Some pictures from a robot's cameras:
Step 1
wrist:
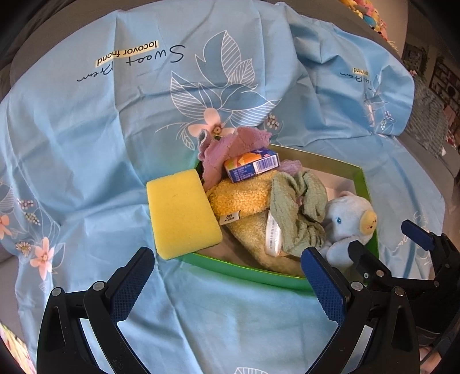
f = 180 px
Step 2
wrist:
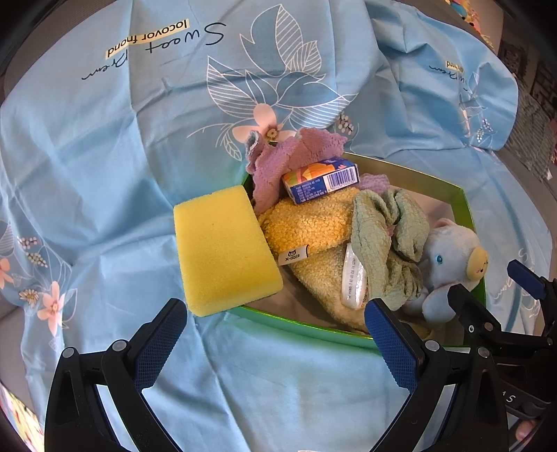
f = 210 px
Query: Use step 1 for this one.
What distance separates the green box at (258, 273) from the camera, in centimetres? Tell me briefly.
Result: 16.5 cm.
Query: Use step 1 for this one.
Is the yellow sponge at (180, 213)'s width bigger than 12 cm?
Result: no
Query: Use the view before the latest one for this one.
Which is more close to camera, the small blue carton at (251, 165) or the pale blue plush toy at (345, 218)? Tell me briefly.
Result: The pale blue plush toy is nearer the lens.
